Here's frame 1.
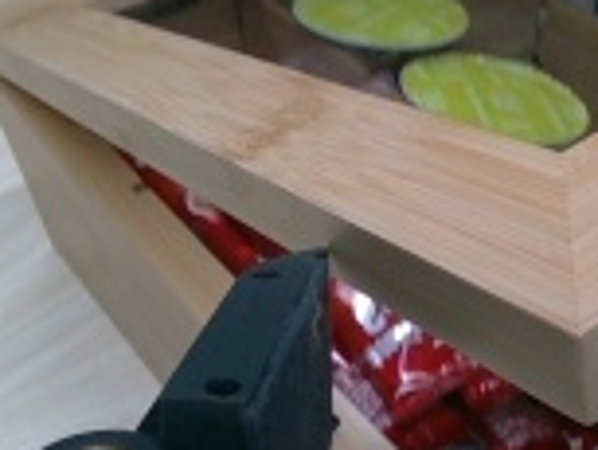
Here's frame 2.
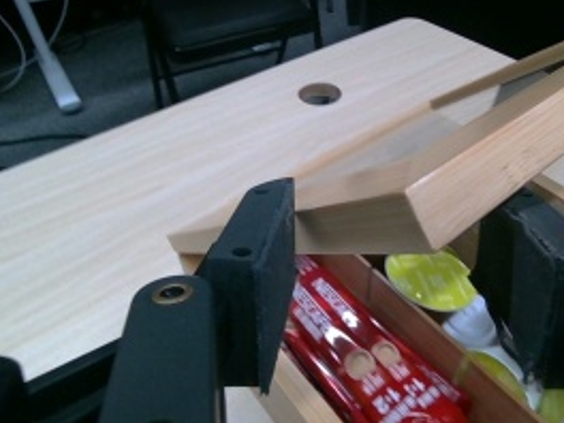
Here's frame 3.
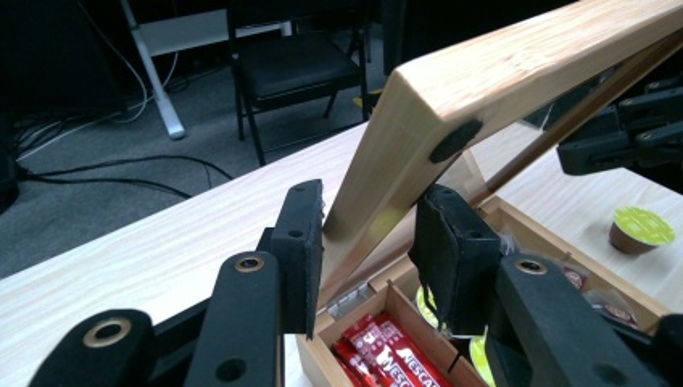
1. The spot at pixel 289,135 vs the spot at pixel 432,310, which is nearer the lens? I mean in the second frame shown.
The spot at pixel 432,310.
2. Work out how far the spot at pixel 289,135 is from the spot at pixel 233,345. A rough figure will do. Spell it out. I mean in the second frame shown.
Forty-one centimetres.
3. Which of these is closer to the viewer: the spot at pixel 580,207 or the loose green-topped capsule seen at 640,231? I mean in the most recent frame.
The loose green-topped capsule seen at 640,231.
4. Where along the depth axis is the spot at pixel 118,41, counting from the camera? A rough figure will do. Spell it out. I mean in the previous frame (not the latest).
Two hundred ten centimetres.
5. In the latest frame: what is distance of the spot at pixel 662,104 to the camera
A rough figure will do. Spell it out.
Twenty-four centimetres.
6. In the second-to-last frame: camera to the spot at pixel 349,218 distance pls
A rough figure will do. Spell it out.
Nine centimetres.
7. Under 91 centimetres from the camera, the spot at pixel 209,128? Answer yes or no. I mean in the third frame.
No.
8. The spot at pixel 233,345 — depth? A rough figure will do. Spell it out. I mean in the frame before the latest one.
Eight centimetres.
